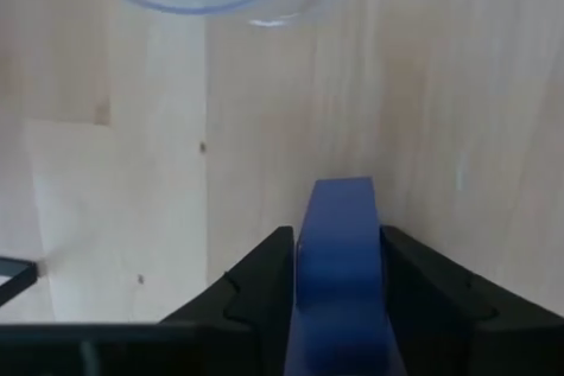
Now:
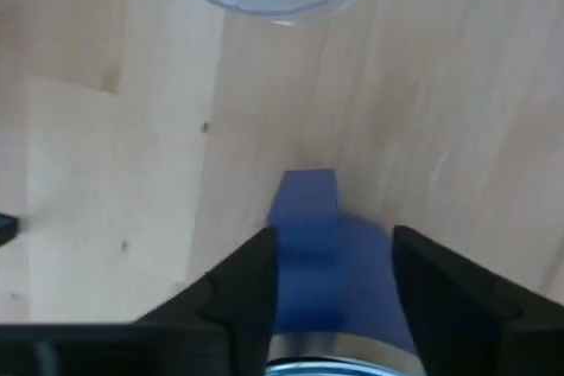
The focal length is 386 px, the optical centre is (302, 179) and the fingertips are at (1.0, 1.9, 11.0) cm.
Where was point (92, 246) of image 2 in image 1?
[109, 283]
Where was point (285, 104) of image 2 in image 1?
[283, 113]
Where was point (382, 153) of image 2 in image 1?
[398, 152]
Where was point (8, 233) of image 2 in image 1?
[29, 277]
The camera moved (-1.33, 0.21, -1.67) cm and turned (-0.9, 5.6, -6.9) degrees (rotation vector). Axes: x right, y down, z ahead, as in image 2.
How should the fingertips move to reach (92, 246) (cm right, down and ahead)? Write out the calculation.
Match in image 1: (109, 283)
Lens distortion: small
With the camera's turn undone = (109, 283) rotated by (0.9, -5.6, 6.9) degrees = (49, 255)
Disparity in x = 49 - 92 = -43 px
Pixels from centre = 49 - 302 = -253 px
Depth = (focal length × move right - pixels from centre × move ahead) / disparity = (386 × (-1.33) - (-253) × (-1.67)) / (-43) = (-513.38 - 422.51) / (-43) = -935.89 / (-43) = 21.8 cm
Right of the camera = (x - centre x) × depth / focal length = (92 - 302) × 21.8 / 386 = -11.9 cm
Down from the camera = (y - centre y) × depth / focal length = (246 - 179) × 21.8 / 386 = 3.8 cm
Offset = (right, down, depth) - fingertips = (-11.9, 3.8, 21.8) - (1.0, 1.9, 11.0) = (-12.9, 1.9, 10.8) cm
If I closed now, would that point be between the fingertips? no
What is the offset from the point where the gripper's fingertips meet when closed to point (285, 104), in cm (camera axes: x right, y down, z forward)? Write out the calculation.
Match in image 1: (283, 113)
Lens distortion: small
With the camera's turn undone = (283, 113) rotated by (0.9, -5.6, 6.9) degrees = (253, 102)
Disparity in x = 253 - 285 = -32 px
Pixels from centre = 253 - 302 = -49 px
Depth = (focal length × move right - pixels from centre × move ahead) / disparity = (386 × (-1.33) - (-49) × (-1.67)) / (-32) = (-513.38 - 81.83) / (-32) = -595.21 / (-32) = 18.6 cm
Right of the camera = (x - centre x) × depth / focal length = (285 - 302) × 18.6 / 386 = -0.8 cm
Down from the camera = (y - centre y) × depth / focal length = (104 - 179) × 18.6 / 386 = -3.6 cm
Offset = (right, down, depth) - fingertips = (-0.8, -3.6, 18.6) - (1.0, 1.9, 11.0) = (-1.8, -5.5, 7.6) cm
If I closed now, would that point be between the fingertips? no
